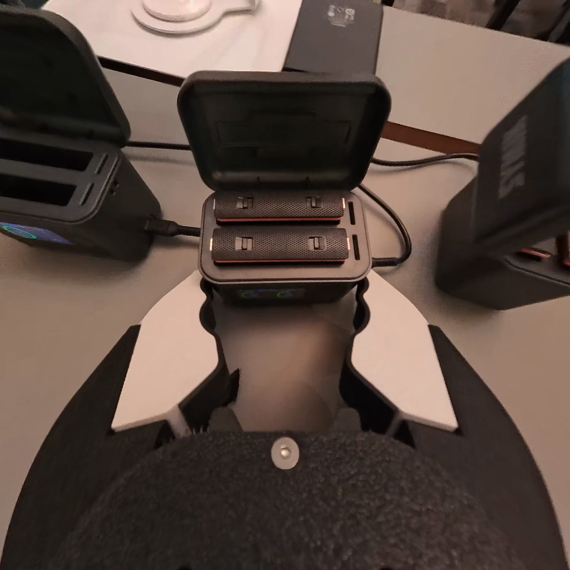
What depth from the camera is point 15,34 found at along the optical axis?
0.301ft

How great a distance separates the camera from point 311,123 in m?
0.09

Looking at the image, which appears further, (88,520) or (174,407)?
(174,407)

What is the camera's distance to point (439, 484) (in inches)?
1.78

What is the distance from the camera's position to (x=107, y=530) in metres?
0.04

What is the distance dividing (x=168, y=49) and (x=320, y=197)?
0.23 m

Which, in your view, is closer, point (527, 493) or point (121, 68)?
point (527, 493)

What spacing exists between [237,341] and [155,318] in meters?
0.06

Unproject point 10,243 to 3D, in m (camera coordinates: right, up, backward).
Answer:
(-0.175, 0.026, -0.152)

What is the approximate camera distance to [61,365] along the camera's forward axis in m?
0.13

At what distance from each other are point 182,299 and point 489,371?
0.17 metres

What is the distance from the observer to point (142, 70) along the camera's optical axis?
8.05 inches

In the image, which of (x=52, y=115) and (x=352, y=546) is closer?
(x=352, y=546)

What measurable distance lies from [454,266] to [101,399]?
0.17m

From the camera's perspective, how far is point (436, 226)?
0.17 m

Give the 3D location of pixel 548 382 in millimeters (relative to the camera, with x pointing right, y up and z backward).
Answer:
(154, -57, -140)

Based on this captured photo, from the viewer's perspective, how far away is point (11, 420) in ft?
0.40

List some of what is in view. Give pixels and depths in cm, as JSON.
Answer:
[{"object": "black charger", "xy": [283, 271], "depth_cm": 10.1}]
